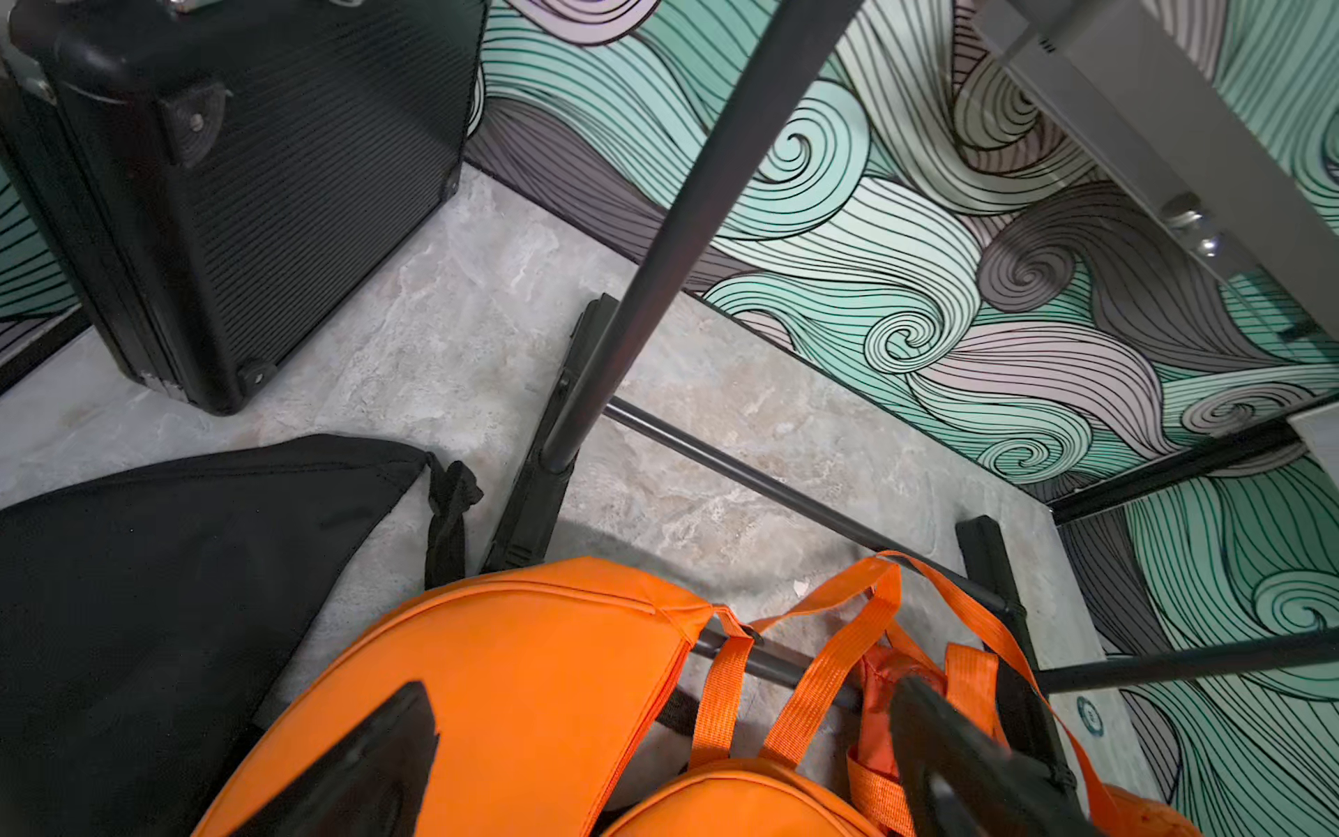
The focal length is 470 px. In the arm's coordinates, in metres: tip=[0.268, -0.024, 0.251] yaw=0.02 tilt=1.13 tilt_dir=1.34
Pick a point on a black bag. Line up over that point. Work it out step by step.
Black bag: at (146, 580)
Going straight down, the gripper lands at: (490, 742)
Error right in the image ≈ -0.174 m
Error up in the image ≈ 0.064 m
Image right, in the arm's axes = (cos(yaw), sin(yaw)) = (cos(0.02), sin(0.02)) = (1.000, 0.020)
Image up, in the arm's axes = (-sin(yaw), cos(yaw)) = (-0.020, 1.000)
Move = error right × image right + error up × image up = -0.174 × (1.000, 0.020) + 0.064 × (-0.020, 1.000) = (-0.175, 0.061) m
Goal = tip + move = (0.268, -0.024) + (-0.175, 0.061) = (0.093, 0.037) m
Length of the move = √((-0.175)² + 0.061²) = 0.185 m
Already lined up (within 0.02 m)? 0.185 ≥ 0.02, so no
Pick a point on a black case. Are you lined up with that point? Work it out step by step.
Black case: at (253, 180)
Going straight down, the gripper lands at: (490, 742)
Error right in the image ≈ -0.160 m
Error up in the image ≈ 0.197 m
Image right, in the arm's axes = (cos(yaw), sin(yaw)) = (cos(0.02), sin(0.02)) = (1.000, 0.020)
Image up, in the arm's axes = (-sin(yaw), cos(yaw)) = (-0.020, 1.000)
Move = error right × image right + error up × image up = -0.160 × (1.000, 0.020) + 0.197 × (-0.020, 1.000) = (-0.164, 0.194) m
Goal = tip + move = (0.268, -0.024) + (-0.164, 0.194) = (0.104, 0.170) m
Length of the move = √((-0.164)² + 0.194²) = 0.254 m
Lined up (within 0.02 m)? 0.254 ≥ 0.02, so no
